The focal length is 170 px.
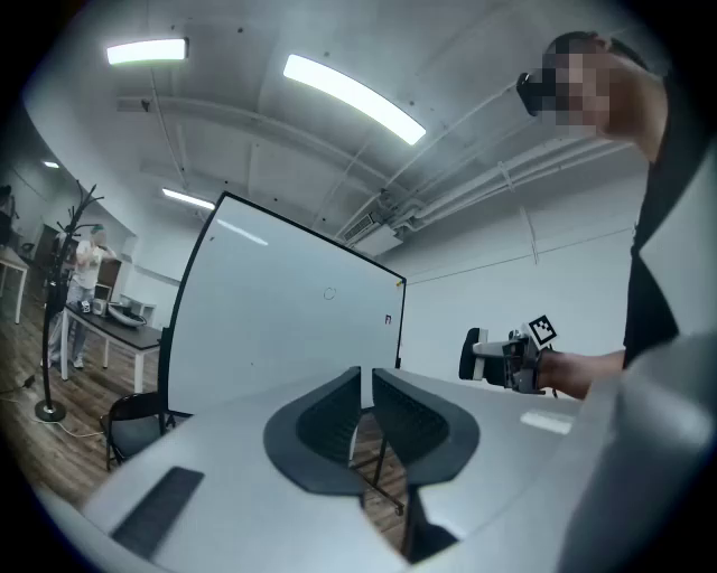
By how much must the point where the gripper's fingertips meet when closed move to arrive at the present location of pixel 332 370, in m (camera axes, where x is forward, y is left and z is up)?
(0.686, 0.155, -0.381)

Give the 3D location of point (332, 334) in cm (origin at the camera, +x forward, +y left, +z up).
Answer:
(82.7, 14.6, -24.6)

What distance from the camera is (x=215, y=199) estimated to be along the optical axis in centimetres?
282.5

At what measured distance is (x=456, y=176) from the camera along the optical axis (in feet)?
6.700

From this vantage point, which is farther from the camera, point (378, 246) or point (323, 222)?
point (323, 222)

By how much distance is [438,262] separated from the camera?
2.365m

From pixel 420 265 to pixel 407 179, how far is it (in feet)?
4.591

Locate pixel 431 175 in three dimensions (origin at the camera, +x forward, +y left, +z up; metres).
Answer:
(2.168, -1.057, 1.658)

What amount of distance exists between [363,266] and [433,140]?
1.520 metres

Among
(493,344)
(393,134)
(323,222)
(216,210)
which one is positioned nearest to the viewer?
(493,344)

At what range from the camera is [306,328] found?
74.6 centimetres

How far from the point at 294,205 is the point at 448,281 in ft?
11.078

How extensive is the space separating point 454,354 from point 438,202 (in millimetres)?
1821

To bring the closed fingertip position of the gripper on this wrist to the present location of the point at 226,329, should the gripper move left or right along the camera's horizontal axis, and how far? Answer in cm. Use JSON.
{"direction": "left", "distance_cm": 52.1}

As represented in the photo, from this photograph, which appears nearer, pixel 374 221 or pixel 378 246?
pixel 374 221

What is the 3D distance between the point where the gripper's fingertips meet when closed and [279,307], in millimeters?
676

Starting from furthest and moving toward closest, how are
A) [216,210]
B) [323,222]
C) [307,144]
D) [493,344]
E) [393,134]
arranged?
[323,222] → [307,144] → [393,134] → [216,210] → [493,344]

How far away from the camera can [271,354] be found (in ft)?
2.067

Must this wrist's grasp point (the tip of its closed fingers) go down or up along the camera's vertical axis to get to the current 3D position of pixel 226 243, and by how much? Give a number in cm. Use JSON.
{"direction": "up", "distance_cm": 22.3}

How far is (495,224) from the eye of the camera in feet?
5.713

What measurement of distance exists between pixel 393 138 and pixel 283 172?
1.962m

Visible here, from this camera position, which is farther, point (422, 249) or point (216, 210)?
point (422, 249)

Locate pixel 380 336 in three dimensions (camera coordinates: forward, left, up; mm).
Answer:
(1038, -120, -322)

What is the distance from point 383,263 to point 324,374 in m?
2.966

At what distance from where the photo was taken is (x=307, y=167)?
2423mm

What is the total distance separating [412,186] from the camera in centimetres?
244.9

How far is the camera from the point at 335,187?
2.699 m
